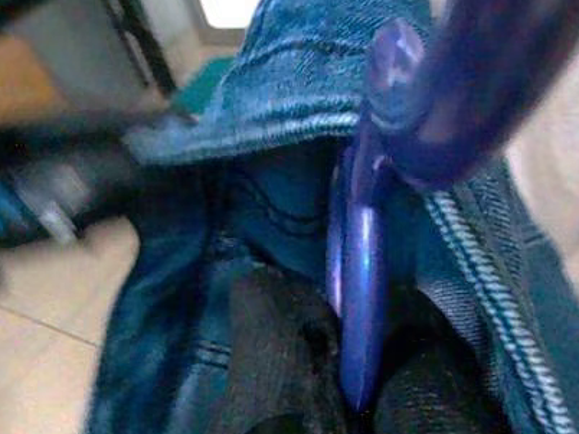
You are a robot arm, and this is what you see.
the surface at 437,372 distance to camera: 6 cm
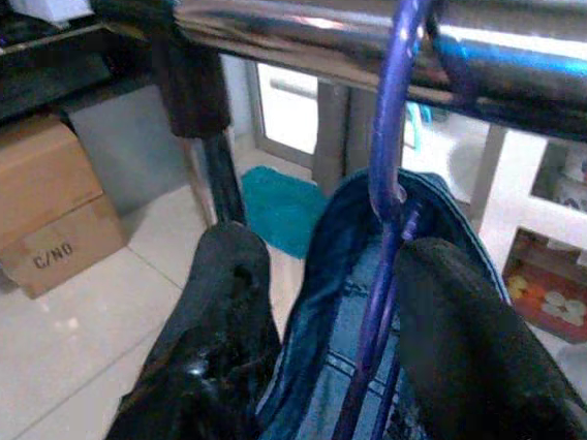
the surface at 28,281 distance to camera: 121 cm
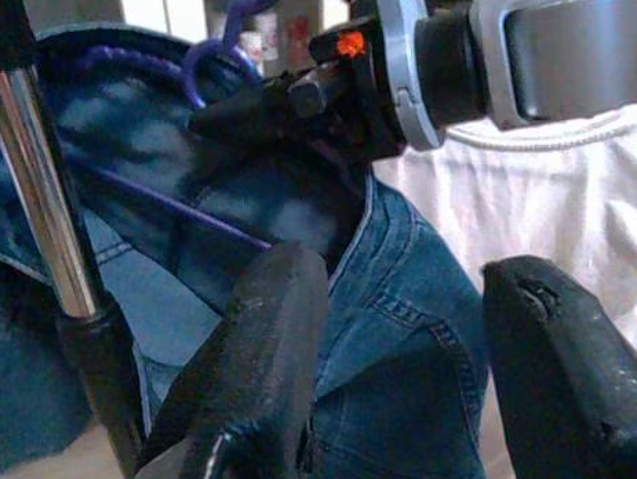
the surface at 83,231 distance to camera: 25 cm
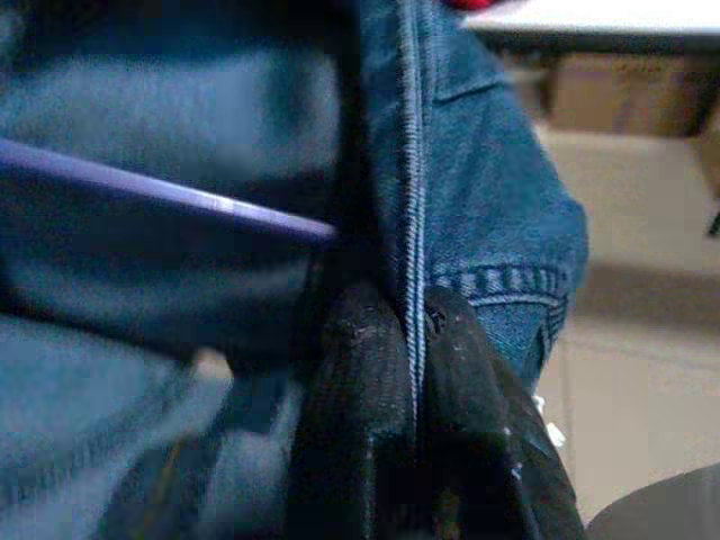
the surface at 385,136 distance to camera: 10 cm
